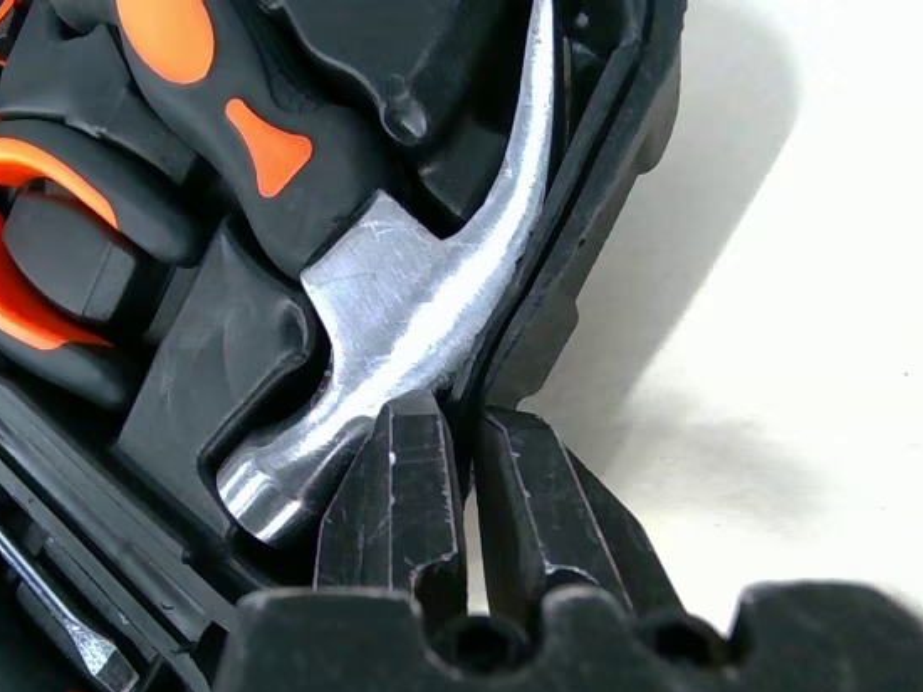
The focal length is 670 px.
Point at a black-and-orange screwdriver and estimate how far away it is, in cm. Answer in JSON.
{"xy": [301, 158], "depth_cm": 11.9}
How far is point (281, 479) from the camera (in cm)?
11.5
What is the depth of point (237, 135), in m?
0.123
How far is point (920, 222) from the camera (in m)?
0.106
